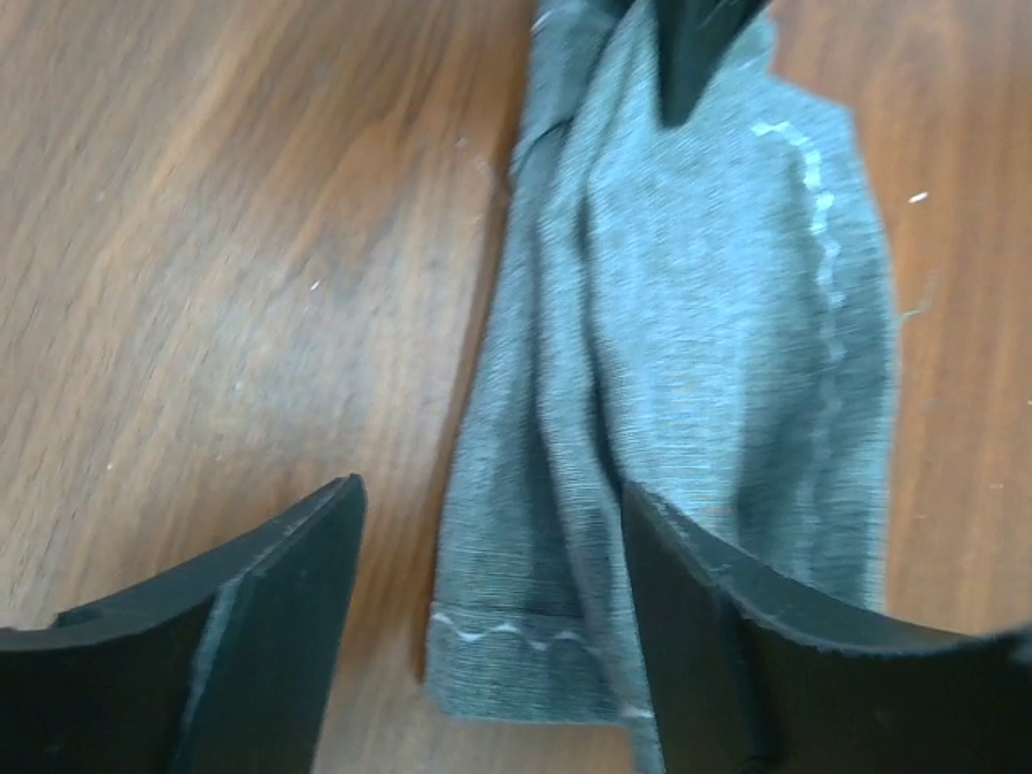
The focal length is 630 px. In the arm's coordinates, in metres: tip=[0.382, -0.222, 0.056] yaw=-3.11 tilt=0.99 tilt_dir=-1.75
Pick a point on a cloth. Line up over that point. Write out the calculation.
Cloth: at (689, 339)
Going straight down, the gripper lands at: (456, 490)
Offset right in the picture ≈ 0.074 m
Offset up in the picture ≈ 0.048 m
Picture right, in the arm's axes = (cos(yaw), sin(yaw)) = (cos(-3.11), sin(-3.11)) = (-1.000, -0.032)
Picture up, in the arm's axes = (-sin(yaw), cos(yaw)) = (0.032, -1.000)
Move = offset right · picture right + offset up · picture up = 0.074 · (-1.000, -0.032) + 0.048 · (0.032, -1.000) = (-0.072, -0.050) m
Target = tip + move = (0.382, -0.222) + (-0.072, -0.050) = (0.310, -0.272) m
Distance to move = √((-0.072)² + (-0.050)²) = 0.088 m
Lined up before the move (within 0.02 m)? 0.088 ≥ 0.02, so no
